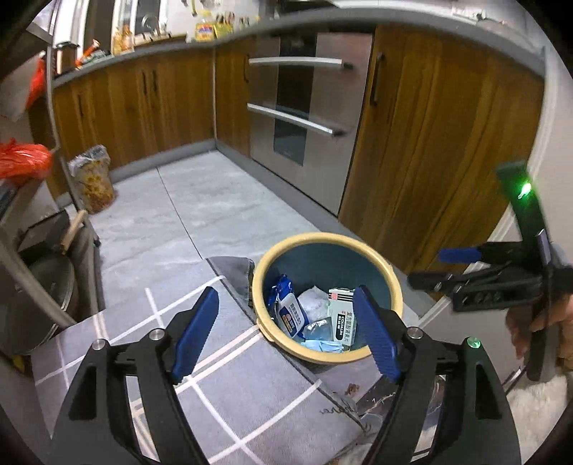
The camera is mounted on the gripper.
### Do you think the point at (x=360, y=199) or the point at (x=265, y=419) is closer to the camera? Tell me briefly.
the point at (x=265, y=419)

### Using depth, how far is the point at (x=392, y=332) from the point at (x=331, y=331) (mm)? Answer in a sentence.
They're about 432 mm apart.

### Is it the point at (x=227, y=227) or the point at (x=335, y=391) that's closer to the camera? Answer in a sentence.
The closer one is the point at (x=335, y=391).

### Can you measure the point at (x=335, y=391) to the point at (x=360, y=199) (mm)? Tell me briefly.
Just about 537 mm.

